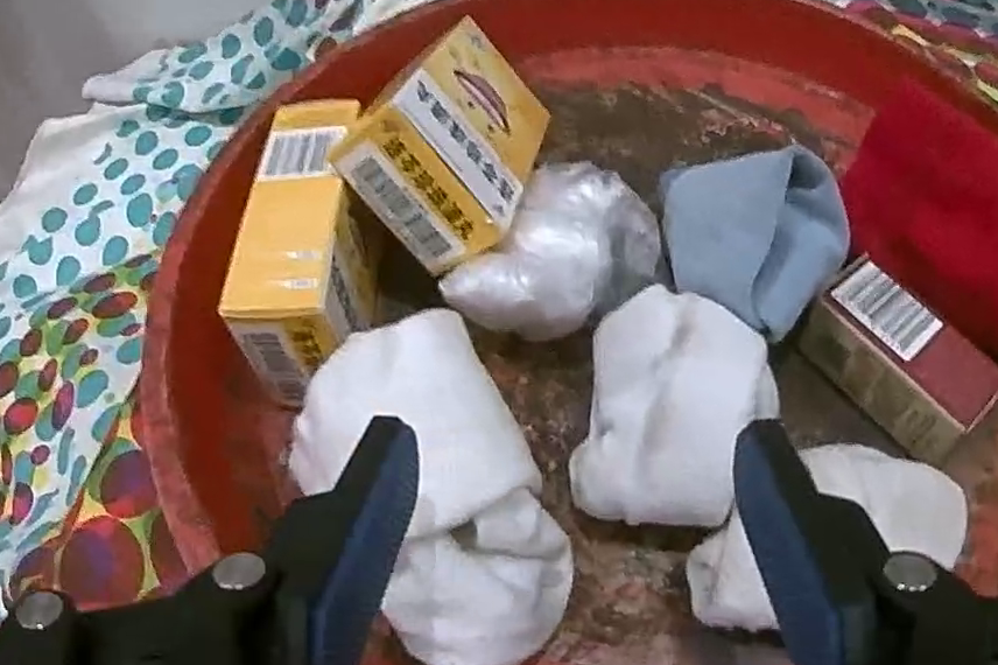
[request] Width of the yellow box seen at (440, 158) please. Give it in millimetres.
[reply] About 52 millimetres
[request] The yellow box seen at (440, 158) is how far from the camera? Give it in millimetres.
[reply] About 193 millimetres
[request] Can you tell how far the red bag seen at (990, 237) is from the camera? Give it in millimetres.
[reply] About 206 millimetres
